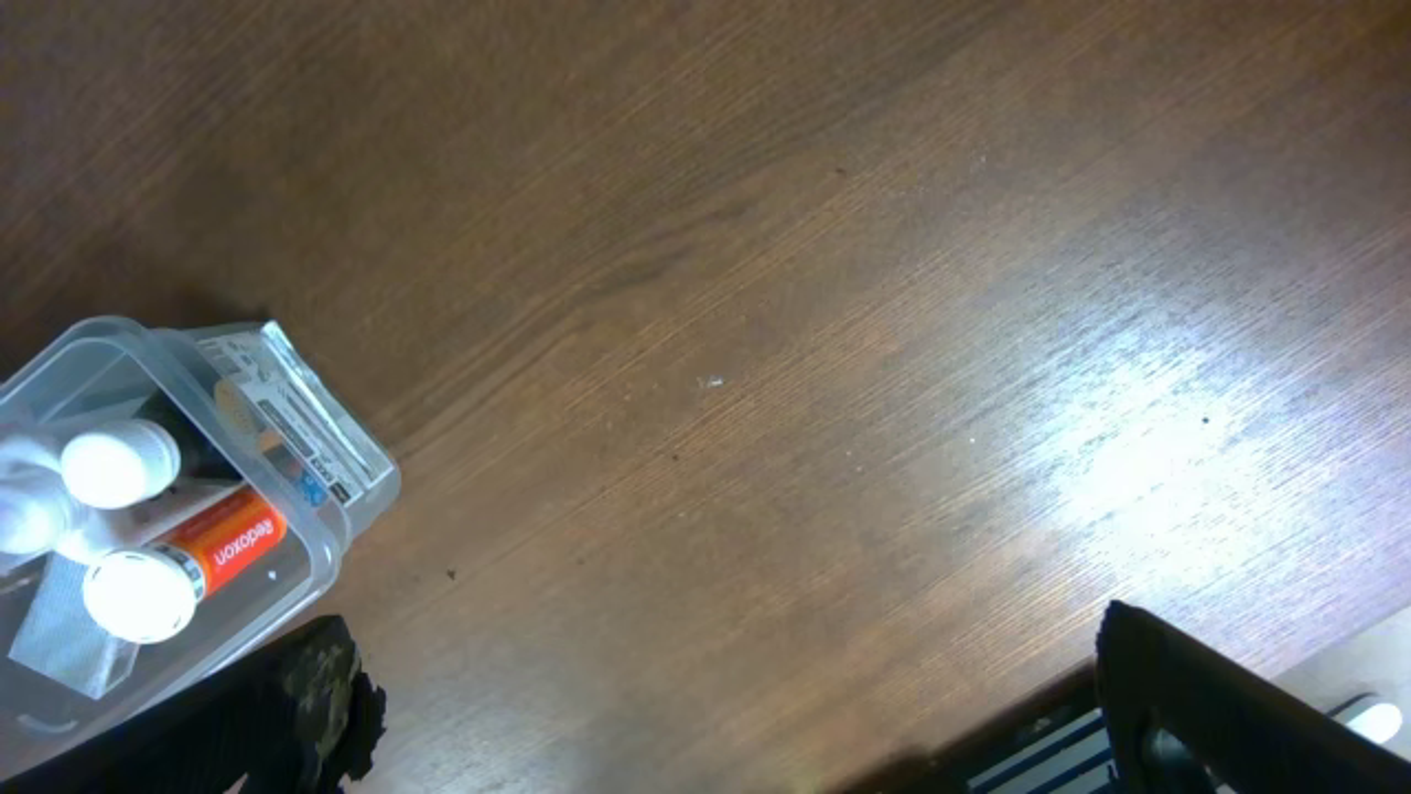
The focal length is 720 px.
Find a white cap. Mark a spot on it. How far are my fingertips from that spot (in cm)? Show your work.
Where the fingertips would meet: pixel (697, 657), depth ~ 9.5 cm
White cap: pixel (120, 462), depth ~ 25.2 cm
Forward = object depth - fingertip depth = 25.2 - 9.5 = 15.7 cm
Right of the fingertips ~ -20.6 cm
Down from the fingertips ~ -1.1 cm
Distance = sqrt(forward**2 + right**2 + down**2) = sqrt(15.7**2 + (-20.6)**2 + (-1.1)**2) = 25.9 cm
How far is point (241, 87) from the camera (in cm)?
33.0
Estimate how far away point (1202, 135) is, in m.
0.33
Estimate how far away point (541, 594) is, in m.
0.39
